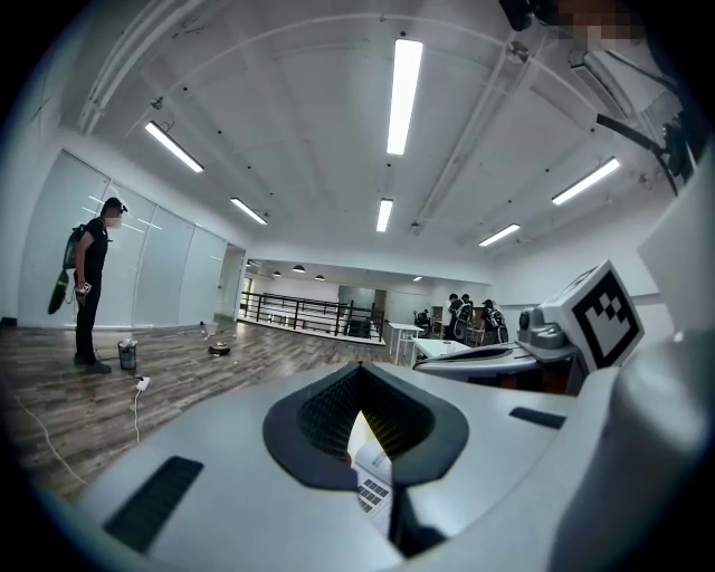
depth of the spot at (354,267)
~5.04 meters
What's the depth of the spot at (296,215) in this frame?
~5.02 meters
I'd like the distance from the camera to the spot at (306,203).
~4.35 meters
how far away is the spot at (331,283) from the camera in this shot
~5.61 meters
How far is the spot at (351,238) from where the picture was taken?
~5.10 meters
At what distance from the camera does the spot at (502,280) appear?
~4.51 meters
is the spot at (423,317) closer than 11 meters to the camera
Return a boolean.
true
